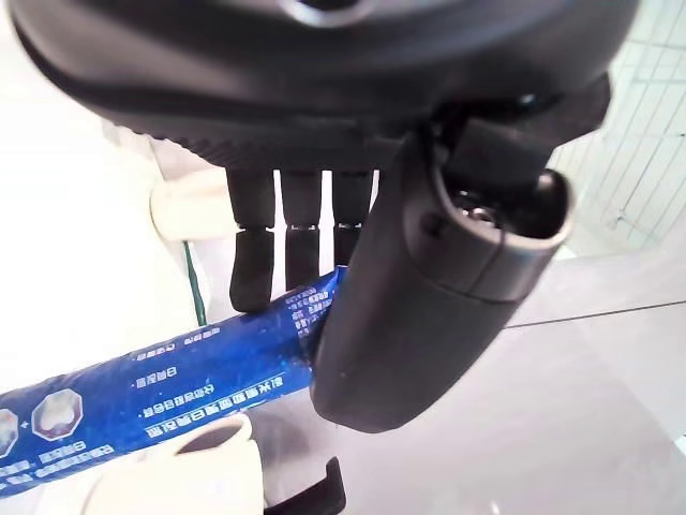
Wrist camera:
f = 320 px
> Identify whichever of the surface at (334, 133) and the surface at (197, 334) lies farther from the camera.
The surface at (197, 334).
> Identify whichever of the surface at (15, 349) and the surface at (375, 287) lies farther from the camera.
The surface at (15, 349).
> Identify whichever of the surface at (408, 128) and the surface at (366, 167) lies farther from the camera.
The surface at (366, 167).
